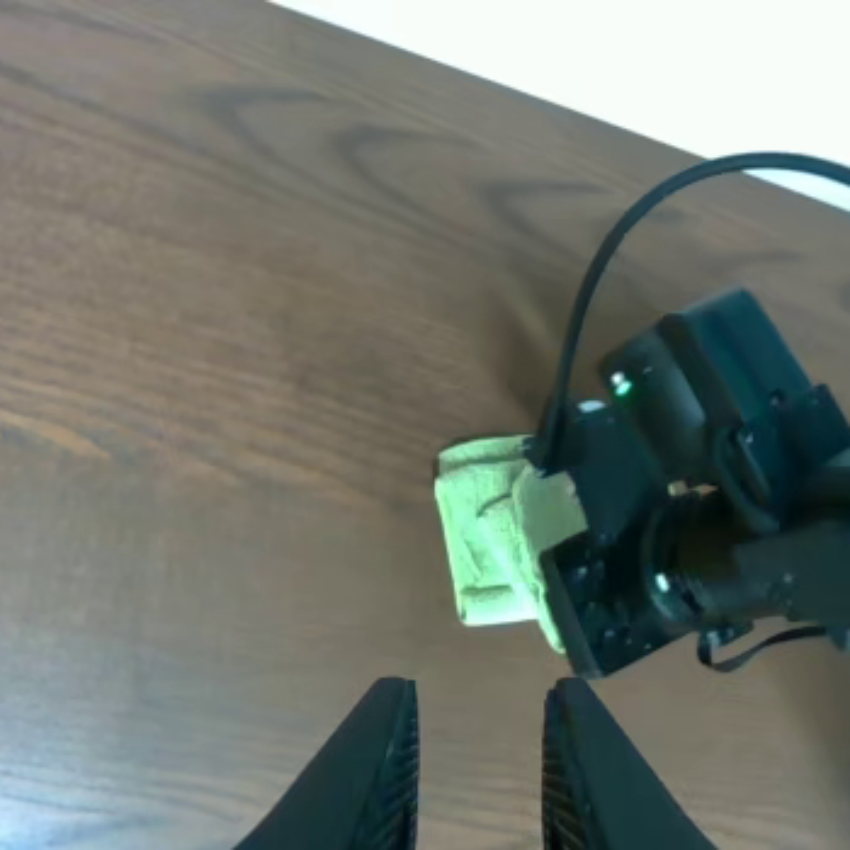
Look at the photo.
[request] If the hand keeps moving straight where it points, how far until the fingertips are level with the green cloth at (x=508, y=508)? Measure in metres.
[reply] Approx. 0.351 metres.
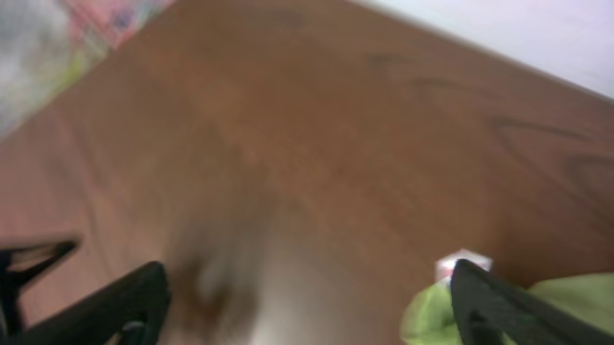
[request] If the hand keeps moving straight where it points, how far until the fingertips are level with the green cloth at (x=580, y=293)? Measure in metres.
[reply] Approx. 0.151 metres.
